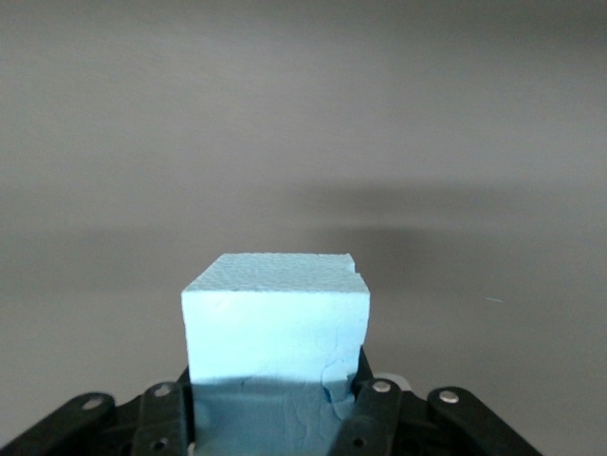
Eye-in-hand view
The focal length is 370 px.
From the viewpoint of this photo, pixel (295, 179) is 0.376 meters away.
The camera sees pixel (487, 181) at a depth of 0.374 meters.
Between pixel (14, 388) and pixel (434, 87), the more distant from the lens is pixel (14, 388).
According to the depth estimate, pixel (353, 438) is 0.086 meters from the camera.
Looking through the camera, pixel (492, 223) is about 0.386 meters away.
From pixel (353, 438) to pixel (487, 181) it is 0.351 meters.
